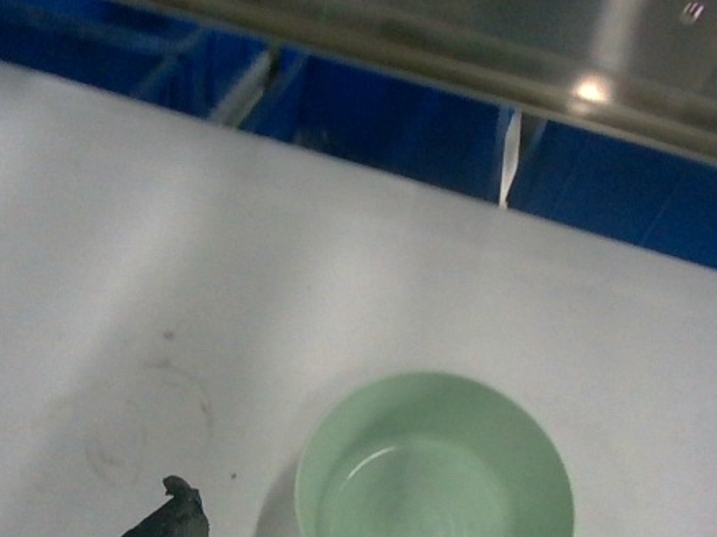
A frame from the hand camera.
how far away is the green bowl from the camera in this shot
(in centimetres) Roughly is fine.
32 centimeters
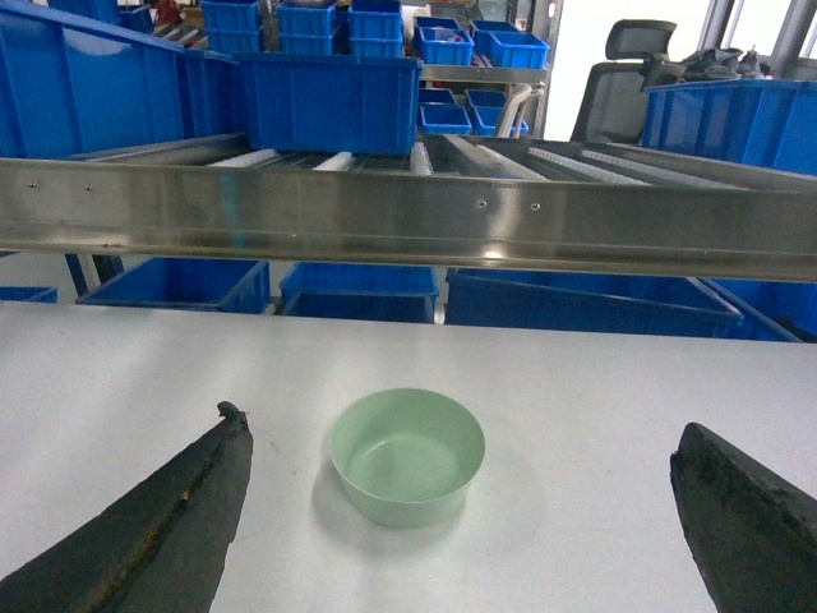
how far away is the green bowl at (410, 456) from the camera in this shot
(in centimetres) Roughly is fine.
44 centimeters
